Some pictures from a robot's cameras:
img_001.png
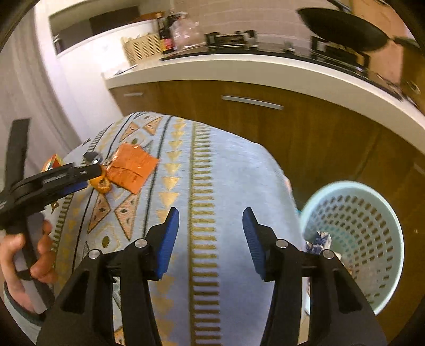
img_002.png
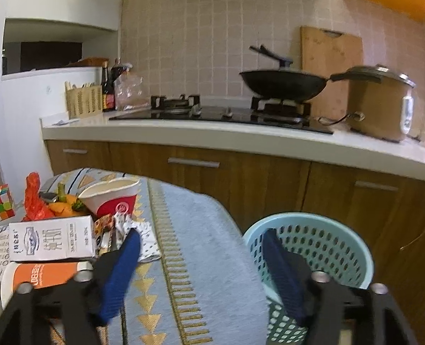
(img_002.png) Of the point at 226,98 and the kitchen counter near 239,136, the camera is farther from the point at 226,98.
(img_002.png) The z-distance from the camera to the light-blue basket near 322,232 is 46.2 centimetres.
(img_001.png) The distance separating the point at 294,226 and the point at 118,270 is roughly 17.8 centimetres.
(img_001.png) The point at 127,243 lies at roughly 17.5 centimetres from the camera.
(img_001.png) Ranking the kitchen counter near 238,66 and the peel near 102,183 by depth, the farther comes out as the kitchen counter.
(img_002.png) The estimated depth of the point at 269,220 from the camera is 46.6 centimetres.
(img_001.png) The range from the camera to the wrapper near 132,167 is 24.1 centimetres.
